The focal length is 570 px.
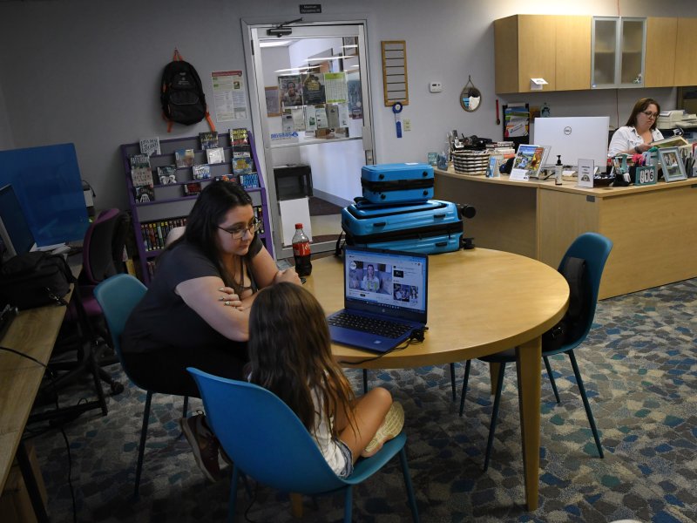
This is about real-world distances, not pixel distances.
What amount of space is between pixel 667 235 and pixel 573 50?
266 centimetres

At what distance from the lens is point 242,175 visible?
199 inches

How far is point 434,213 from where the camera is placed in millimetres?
2619

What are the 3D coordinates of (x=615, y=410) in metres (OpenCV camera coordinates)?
(1.18, 0.65, 2.52)

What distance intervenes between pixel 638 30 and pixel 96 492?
6.35 meters

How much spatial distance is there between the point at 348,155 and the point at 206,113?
1601mm

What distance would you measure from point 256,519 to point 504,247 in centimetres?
350

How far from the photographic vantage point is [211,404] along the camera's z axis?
1.43 meters

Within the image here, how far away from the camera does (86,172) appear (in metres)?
4.91

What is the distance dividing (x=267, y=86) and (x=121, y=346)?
377 centimetres

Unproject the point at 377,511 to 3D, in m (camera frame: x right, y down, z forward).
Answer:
(0.10, 0.88, 2.02)

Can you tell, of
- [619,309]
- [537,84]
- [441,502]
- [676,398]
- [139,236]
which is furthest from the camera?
[537,84]

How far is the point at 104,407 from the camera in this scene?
285 cm

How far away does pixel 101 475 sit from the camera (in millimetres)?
2365

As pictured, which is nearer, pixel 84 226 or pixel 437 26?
pixel 84 226

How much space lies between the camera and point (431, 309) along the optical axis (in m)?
1.98

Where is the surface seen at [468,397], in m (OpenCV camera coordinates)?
(0.58, 0.65, 2.75)

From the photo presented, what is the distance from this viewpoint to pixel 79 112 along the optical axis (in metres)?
4.81

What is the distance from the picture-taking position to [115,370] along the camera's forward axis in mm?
3418

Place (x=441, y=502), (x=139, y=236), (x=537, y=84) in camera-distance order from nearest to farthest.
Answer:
(x=441, y=502) < (x=139, y=236) < (x=537, y=84)

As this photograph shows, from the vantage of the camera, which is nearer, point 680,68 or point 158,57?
point 158,57

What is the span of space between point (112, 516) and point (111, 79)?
3.84m

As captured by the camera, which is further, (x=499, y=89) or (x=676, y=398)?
(x=499, y=89)
